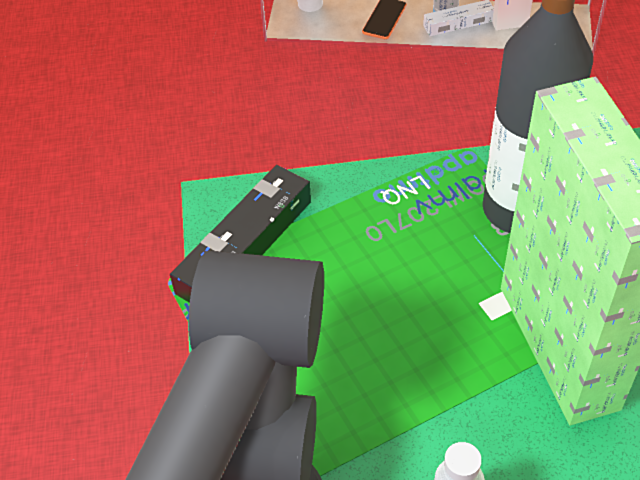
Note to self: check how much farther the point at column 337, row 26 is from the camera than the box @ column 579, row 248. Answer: 1.78 meters
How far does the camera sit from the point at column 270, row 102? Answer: 2.48 meters
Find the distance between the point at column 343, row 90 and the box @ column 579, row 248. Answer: 1.70 meters
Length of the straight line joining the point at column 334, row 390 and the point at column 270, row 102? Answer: 1.55 meters
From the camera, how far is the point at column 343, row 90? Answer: 2.49 meters
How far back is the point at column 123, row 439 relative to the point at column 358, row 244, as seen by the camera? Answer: 0.78 meters
